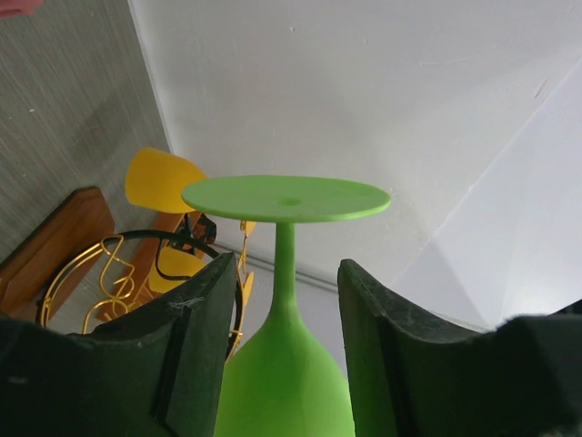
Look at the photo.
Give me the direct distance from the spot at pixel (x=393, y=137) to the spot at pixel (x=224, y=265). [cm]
Looks like 51.4cm.
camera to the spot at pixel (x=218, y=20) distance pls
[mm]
It's roughly 504mm from the lens.
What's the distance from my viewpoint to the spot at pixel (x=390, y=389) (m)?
It's about 0.071m away.
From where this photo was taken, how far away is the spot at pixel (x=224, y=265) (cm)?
It's roughly 12.7cm from the lens.
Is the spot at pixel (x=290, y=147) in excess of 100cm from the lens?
No.
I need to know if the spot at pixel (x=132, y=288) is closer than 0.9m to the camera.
Yes.
